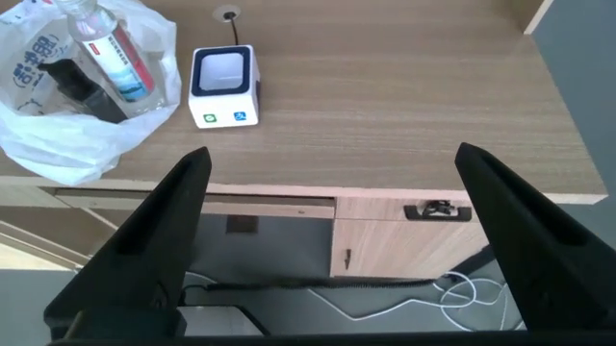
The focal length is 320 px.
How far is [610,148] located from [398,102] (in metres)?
1.327

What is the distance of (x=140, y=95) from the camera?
460 mm

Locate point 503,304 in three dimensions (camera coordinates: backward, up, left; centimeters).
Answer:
(-114.8, -48.7, -72.5)

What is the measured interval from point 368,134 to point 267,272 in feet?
2.443

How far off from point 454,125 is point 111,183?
1.759 ft

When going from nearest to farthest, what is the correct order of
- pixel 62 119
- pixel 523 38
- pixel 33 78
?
pixel 62 119 < pixel 33 78 < pixel 523 38

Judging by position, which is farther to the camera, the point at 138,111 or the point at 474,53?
the point at 474,53

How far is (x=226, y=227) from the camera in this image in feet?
3.781

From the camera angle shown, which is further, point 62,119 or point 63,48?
point 63,48

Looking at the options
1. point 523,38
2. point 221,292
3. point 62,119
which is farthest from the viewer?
point 221,292

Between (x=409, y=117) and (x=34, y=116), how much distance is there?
1.701ft

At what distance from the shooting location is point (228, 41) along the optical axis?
599 mm

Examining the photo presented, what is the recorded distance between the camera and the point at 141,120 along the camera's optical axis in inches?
17.47

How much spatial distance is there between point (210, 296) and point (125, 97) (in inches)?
30.88

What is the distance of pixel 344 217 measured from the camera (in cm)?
61.4

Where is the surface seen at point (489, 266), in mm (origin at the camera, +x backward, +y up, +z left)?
(-1212, -368, -709)

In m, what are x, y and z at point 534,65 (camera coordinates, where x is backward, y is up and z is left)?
(-0.569, 0.195, -0.416)

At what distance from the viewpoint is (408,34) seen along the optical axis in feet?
1.982

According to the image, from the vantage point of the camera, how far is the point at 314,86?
1.770 ft

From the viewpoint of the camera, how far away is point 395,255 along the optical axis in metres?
0.828

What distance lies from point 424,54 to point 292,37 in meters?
0.250

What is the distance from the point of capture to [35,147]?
40.8 centimetres

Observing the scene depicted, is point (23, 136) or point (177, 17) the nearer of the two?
point (23, 136)
